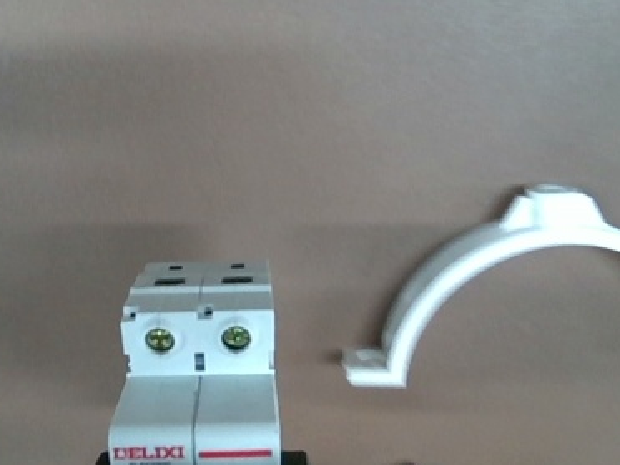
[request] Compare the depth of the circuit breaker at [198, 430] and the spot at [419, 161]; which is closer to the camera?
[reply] the circuit breaker at [198, 430]
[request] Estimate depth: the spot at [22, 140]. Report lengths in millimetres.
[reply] 238mm
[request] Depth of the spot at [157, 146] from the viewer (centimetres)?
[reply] 24.0cm
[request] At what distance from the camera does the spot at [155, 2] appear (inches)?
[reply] 8.9in
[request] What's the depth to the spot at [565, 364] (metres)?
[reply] 0.271m
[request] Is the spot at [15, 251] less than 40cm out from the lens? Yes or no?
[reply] yes
